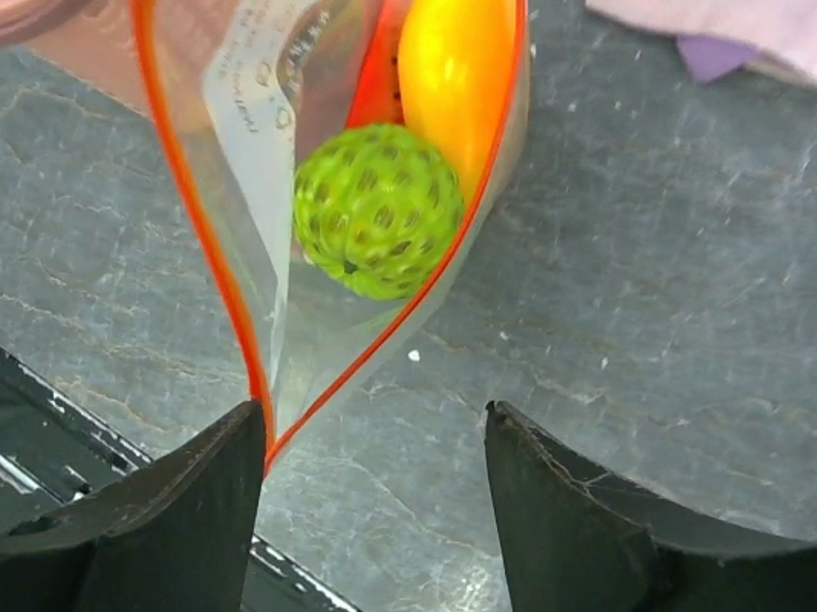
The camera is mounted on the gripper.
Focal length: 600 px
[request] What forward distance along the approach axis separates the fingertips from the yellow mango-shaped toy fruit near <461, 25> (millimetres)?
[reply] 191mm.
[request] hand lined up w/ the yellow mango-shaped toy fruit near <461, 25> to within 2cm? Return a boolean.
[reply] False
